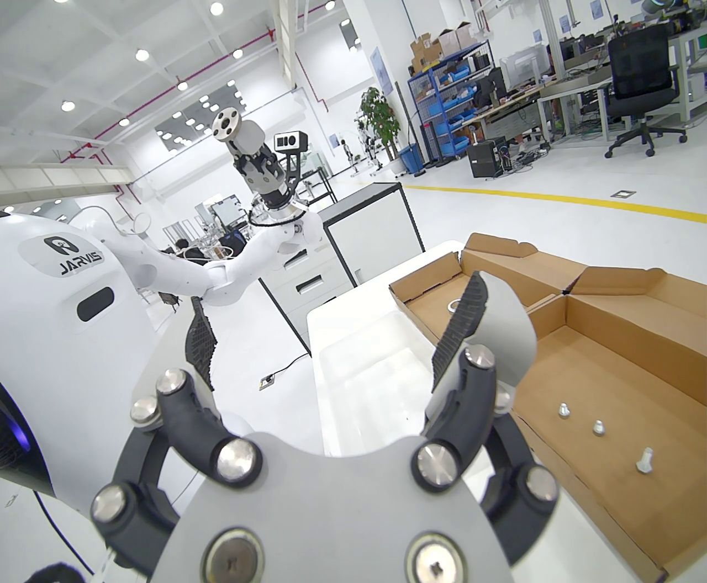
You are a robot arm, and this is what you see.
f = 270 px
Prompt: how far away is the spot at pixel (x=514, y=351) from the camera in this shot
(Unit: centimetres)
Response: Roughly 7.5 centimetres.

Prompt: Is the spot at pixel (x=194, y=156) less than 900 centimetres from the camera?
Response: Yes.

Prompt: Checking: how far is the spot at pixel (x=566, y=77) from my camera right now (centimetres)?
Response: The depth is 302.6 centimetres.

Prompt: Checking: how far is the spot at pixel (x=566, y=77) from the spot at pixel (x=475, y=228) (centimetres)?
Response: roughly 264.1 centimetres

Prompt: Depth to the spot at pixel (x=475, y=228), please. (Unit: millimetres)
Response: That's 2504 millimetres.

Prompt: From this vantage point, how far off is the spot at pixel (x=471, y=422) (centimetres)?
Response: Depth: 6.1 centimetres.

